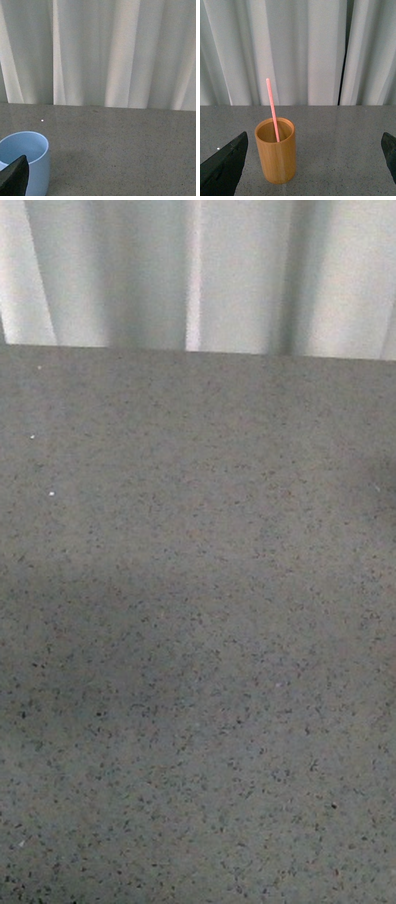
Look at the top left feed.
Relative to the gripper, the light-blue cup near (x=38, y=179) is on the left.
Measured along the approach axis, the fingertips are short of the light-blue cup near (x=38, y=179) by 18.0 centimeters.
